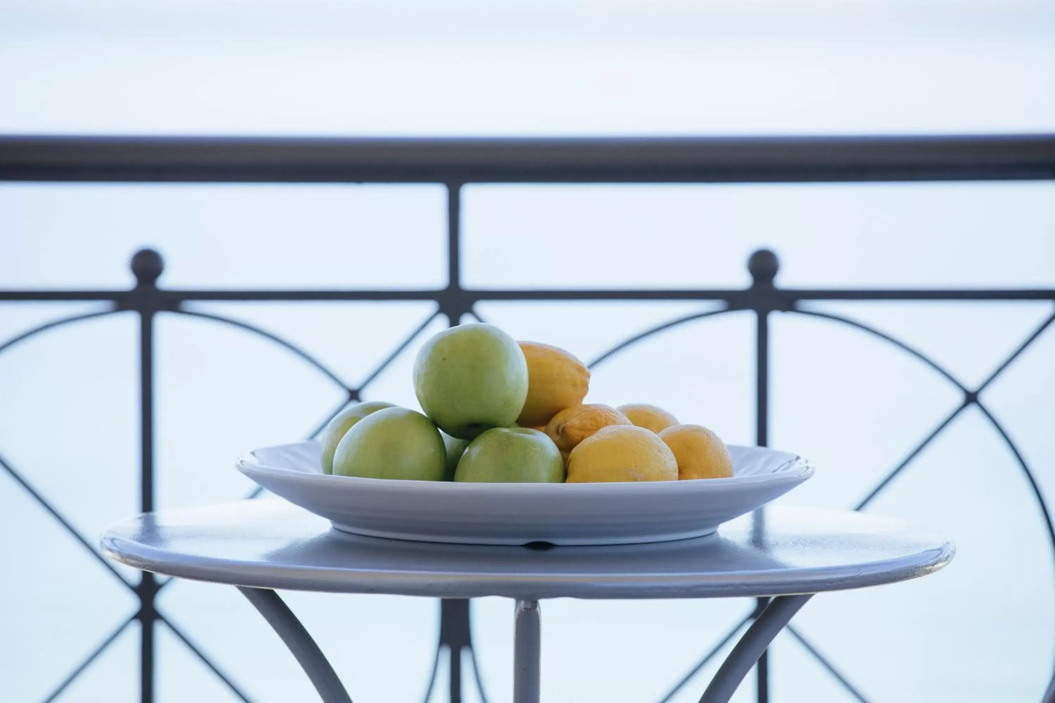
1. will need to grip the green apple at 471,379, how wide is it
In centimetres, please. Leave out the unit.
7.7
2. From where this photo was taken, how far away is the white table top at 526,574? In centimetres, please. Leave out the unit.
95.3
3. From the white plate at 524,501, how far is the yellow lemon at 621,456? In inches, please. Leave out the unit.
3.6
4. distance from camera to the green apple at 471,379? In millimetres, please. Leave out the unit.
1095
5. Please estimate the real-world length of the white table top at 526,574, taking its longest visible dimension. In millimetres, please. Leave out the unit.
548
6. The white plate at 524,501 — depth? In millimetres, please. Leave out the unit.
1002
